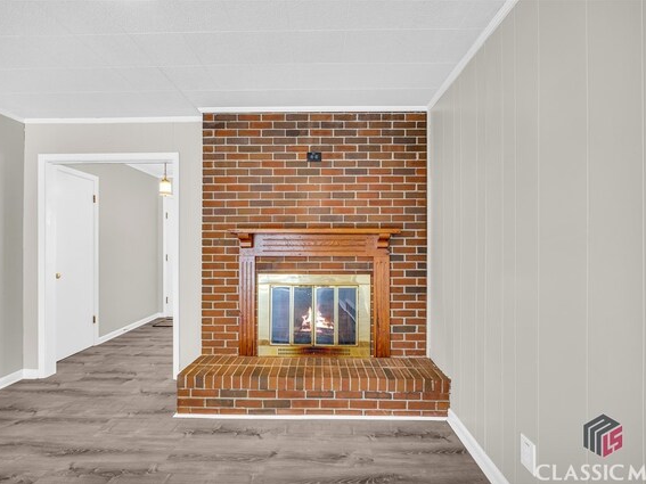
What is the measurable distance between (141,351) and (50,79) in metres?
2.86

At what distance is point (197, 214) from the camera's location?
340cm

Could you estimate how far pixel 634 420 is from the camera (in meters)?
1.16

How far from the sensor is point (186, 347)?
3.39 meters

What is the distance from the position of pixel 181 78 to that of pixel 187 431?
2.29 m

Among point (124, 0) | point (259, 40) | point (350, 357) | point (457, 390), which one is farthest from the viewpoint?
point (350, 357)

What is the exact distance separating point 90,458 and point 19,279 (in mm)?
2010

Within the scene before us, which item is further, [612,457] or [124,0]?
[124,0]

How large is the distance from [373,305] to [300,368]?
2.55 feet

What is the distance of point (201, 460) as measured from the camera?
7.29 feet

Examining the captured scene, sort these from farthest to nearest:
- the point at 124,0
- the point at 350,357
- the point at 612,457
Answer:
the point at 350,357
the point at 124,0
the point at 612,457

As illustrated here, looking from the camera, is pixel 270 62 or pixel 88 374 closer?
pixel 270 62

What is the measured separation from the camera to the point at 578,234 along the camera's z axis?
1389 mm

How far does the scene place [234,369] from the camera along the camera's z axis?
2894mm

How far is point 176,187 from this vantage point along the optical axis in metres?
3.44

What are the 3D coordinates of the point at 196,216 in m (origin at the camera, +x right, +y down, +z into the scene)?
(-1.06, -0.21, 3.40)

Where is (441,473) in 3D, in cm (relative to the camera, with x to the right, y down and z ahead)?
(61, 119, 212)

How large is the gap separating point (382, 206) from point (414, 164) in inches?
16.7

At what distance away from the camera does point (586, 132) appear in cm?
134

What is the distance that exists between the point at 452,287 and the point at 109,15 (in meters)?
2.45

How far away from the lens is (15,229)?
341 centimetres

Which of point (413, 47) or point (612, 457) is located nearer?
point (612, 457)

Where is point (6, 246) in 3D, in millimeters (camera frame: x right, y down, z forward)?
(-2626, 38, 3311)
